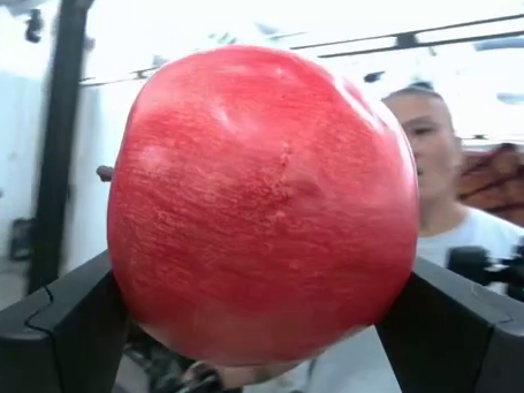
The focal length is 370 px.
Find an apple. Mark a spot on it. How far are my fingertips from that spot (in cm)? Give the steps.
Where the fingertips would meet: pixel (244, 258), depth ~ 11.0 cm
Apple: pixel (133, 293), depth ~ 8.1 cm
Ahead = object depth - fingertip depth = 8.1 - 11.0 = -2.9 cm
Right of the fingertips ~ -2.7 cm
Down from the fingertips ~ 0.3 cm
Distance = sqrt(ahead**2 + right**2 + down**2) = sqrt((-2.9)**2 + (-2.7)**2 + 0.3**2) = 4.0 cm
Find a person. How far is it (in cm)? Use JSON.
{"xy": [443, 165], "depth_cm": 58.9}
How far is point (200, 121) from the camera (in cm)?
7.2
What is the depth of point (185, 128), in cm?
7.2
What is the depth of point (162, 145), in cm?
7.3
